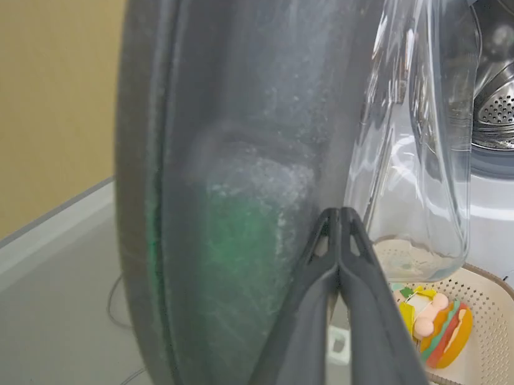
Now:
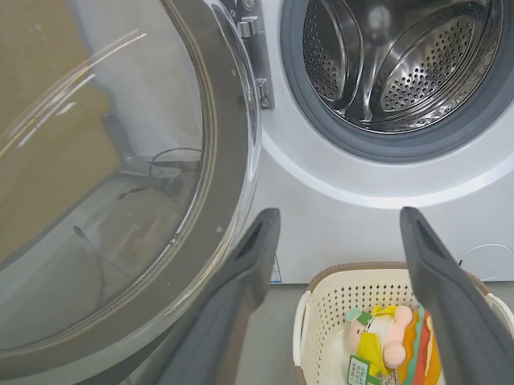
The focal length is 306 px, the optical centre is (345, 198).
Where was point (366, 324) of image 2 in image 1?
[406, 297]
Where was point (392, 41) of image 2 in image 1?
[510, 60]
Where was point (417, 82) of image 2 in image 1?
out of view
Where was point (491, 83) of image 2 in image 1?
out of view
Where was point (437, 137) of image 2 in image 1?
out of view
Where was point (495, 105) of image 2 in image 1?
out of view
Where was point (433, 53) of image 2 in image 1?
out of view
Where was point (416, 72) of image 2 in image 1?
out of view
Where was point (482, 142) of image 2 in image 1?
out of view
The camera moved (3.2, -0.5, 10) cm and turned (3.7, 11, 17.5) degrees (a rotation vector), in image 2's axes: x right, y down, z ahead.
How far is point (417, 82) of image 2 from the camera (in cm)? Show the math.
Same point in image 1: out of view, so can't triangulate
Depth ≈ 70.1 cm
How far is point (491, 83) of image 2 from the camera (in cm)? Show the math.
Same point in image 1: out of view, so can't triangulate
Depth ≈ 43.6 cm
